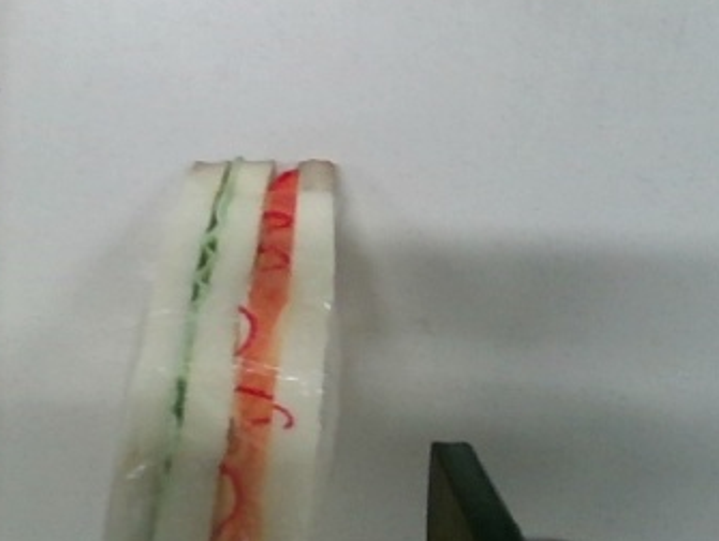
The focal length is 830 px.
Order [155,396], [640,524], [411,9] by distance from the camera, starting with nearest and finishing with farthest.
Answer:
[155,396], [411,9], [640,524]

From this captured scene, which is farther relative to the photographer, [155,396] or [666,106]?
[666,106]

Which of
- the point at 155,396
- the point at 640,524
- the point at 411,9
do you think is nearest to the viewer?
the point at 155,396

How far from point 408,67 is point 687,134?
3.46 inches

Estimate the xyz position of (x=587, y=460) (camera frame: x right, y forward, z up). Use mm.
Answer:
(72, 288, -61)

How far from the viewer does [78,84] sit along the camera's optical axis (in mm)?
260

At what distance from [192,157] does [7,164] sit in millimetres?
63

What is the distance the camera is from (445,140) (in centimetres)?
26.7

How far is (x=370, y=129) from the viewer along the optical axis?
0.27 m

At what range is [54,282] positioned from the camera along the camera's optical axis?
273mm

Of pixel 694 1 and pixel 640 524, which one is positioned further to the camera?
pixel 640 524

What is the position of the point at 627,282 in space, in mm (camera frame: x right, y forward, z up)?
(84, 277, -3)

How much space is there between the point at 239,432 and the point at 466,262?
0.10 m

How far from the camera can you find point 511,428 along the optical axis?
0.29 m

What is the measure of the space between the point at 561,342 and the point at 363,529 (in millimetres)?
91

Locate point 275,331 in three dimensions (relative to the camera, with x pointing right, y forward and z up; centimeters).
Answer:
(-2.3, 22.3, -1.6)

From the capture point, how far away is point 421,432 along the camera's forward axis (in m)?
0.29

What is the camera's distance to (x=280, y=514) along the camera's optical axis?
205 mm

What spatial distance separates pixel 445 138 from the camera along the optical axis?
0.27 m

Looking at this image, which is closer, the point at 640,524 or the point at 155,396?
the point at 155,396

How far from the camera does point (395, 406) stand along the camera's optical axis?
28.4cm

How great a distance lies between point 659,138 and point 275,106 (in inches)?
4.71

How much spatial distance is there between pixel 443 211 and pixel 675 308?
0.258 ft
